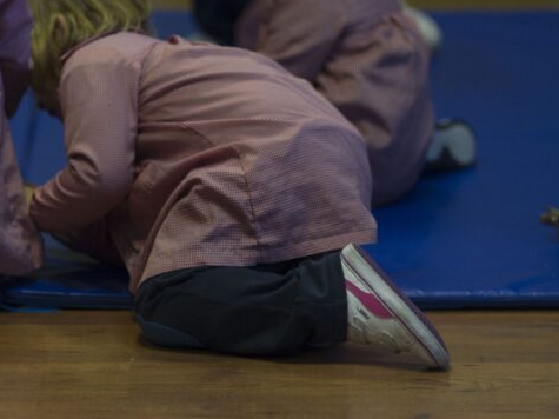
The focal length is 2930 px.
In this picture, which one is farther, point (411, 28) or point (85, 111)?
point (411, 28)

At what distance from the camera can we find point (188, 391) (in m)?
3.89

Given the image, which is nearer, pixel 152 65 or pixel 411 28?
pixel 152 65

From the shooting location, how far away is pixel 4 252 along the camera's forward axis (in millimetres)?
4331

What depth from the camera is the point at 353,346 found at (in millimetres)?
4136

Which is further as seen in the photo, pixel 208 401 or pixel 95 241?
pixel 95 241

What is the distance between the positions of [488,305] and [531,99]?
1722mm

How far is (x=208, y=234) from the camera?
4070mm

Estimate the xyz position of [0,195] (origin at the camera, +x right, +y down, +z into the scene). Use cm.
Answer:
(-42, -2, 436)

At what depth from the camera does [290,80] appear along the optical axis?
14.5ft

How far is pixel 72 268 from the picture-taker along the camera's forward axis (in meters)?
4.59

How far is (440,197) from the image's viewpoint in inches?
203

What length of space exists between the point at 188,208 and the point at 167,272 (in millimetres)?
98

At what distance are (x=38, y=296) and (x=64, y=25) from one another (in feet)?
1.34

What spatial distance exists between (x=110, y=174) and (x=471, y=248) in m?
0.75

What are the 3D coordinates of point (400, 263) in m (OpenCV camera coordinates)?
(0.19, 0.08, 4.58)

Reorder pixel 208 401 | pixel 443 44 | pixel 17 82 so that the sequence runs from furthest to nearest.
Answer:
pixel 443 44
pixel 17 82
pixel 208 401

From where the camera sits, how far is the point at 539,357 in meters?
4.07

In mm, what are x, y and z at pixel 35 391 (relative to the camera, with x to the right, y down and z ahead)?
(-325, 243, 3903)

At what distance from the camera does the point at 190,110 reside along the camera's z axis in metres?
4.25

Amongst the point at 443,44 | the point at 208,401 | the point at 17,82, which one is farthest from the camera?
the point at 443,44

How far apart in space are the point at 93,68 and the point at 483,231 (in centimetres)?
89

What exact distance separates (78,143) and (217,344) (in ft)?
1.19
